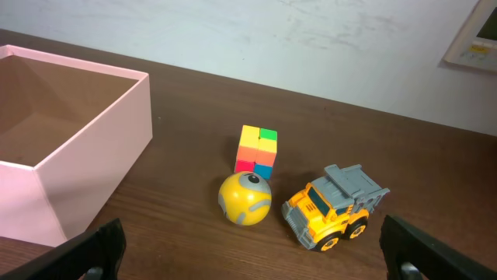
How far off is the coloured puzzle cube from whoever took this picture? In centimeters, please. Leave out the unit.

32.4

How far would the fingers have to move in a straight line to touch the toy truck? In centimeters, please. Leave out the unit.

17.9

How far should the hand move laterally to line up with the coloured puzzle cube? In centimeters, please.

right: 1.2

